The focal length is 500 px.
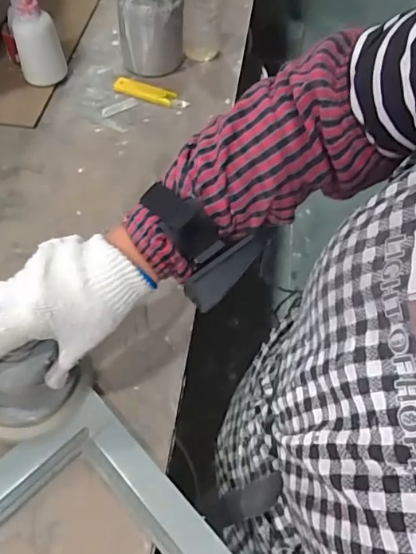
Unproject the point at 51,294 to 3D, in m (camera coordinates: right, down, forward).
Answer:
(-0.116, 0.012, 0.360)

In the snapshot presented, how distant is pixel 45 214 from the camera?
557 mm

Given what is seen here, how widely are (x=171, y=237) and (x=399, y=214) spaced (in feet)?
0.54

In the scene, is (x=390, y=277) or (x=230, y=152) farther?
(x=230, y=152)

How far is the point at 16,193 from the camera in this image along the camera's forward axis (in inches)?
22.39

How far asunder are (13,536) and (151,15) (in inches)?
23.65

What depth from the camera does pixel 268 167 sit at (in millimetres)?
370

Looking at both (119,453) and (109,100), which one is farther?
(109,100)

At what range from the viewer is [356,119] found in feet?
1.11

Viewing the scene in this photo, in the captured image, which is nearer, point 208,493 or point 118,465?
point 118,465

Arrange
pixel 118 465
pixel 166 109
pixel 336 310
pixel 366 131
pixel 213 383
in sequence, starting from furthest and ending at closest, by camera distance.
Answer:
pixel 213 383, pixel 166 109, pixel 118 465, pixel 366 131, pixel 336 310

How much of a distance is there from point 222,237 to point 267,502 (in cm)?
19.8

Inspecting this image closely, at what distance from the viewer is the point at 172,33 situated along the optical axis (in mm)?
658

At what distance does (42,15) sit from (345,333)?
57.3 cm

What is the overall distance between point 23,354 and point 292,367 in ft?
0.65

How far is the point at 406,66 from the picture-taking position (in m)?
0.29

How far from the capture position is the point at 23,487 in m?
0.41

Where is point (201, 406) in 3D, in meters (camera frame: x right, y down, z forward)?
(-0.020, 0.285, 1.132)

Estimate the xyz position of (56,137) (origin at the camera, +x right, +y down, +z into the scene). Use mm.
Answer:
(-198, -182, 625)

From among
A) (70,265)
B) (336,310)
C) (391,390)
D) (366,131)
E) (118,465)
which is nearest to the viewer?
(391,390)

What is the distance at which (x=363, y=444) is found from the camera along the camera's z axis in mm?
244

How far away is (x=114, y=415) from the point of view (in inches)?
17.38

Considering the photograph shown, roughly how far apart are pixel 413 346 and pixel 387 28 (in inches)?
8.20
